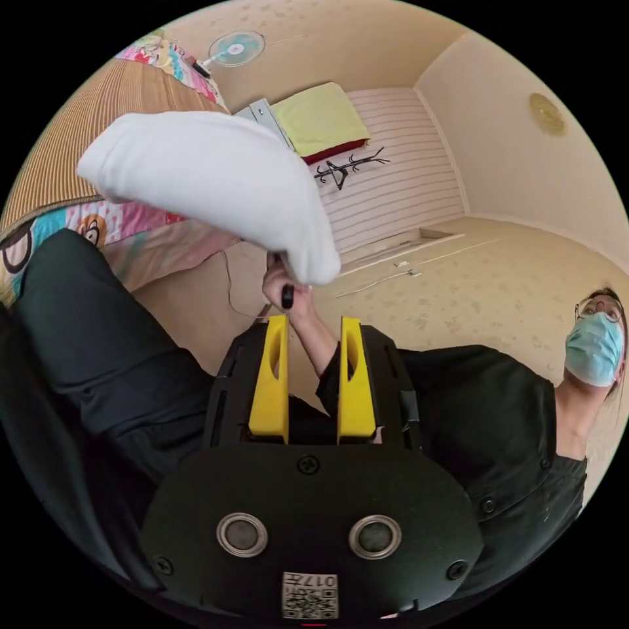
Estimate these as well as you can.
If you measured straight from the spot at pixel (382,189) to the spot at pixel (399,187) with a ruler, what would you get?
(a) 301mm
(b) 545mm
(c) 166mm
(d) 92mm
a
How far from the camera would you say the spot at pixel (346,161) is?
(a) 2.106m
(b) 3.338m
a
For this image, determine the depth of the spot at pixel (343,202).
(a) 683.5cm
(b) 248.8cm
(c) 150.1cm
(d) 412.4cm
b
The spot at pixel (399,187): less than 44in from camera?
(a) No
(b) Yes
a
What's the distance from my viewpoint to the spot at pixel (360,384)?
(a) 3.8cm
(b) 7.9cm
b
